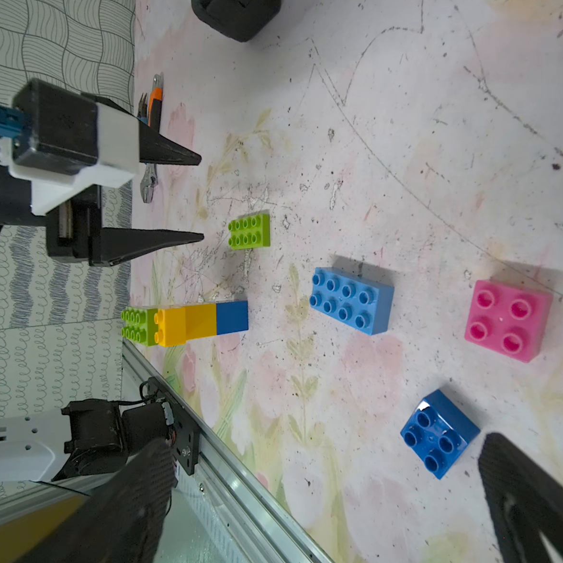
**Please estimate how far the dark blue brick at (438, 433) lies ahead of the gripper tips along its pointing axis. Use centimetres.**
6.7 cm

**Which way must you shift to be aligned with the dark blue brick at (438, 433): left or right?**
right

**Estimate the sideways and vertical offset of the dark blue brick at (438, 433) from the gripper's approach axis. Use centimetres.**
6.7 cm to the right, 7.5 cm down

